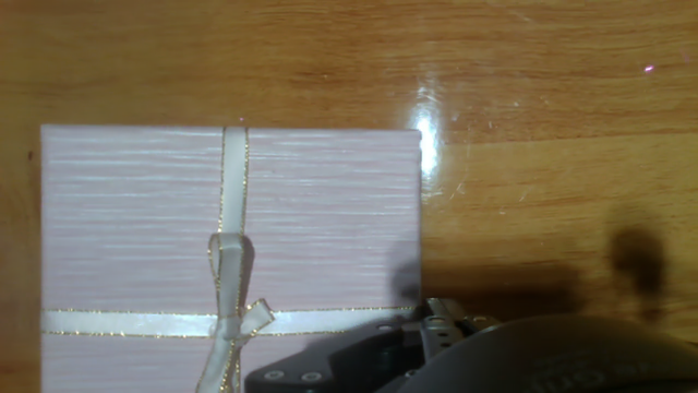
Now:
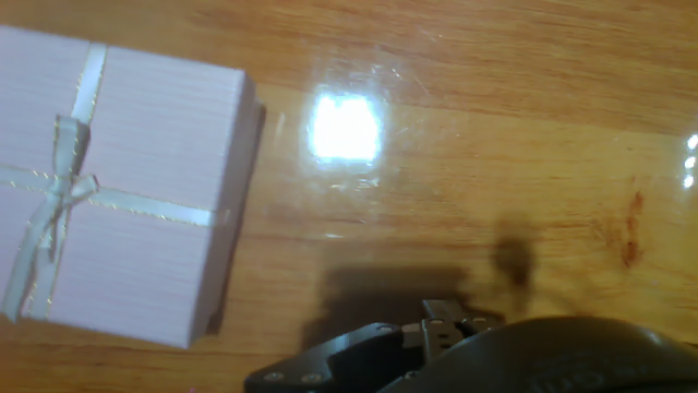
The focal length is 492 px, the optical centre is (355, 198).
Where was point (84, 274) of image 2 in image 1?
out of view
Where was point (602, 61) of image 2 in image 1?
out of view
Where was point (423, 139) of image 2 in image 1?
[596, 178]
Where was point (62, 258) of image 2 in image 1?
out of view
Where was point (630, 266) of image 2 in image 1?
out of view
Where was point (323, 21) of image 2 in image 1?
[444, 57]
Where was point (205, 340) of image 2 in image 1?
out of view
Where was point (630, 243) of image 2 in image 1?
out of view
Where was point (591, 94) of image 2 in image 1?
out of view
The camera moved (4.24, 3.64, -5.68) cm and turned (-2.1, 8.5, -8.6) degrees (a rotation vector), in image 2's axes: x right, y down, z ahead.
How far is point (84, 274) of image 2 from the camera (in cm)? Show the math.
In image 1: out of view, so can't triangulate
Estimated depth ≈ 26.0 cm
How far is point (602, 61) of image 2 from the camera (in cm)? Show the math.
In image 1: out of view, so can't triangulate
Estimated depth ≈ 33.8 cm
